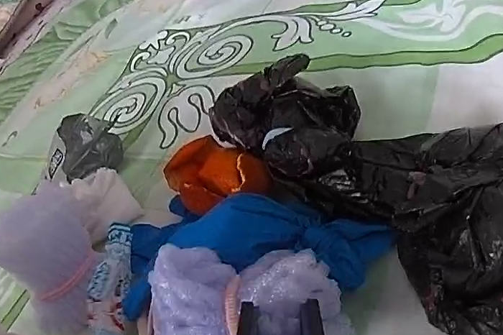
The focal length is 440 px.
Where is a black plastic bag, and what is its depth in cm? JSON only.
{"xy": [270, 100], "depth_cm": 22.6}
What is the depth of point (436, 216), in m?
0.134
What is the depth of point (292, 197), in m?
0.194
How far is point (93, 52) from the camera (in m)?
0.516
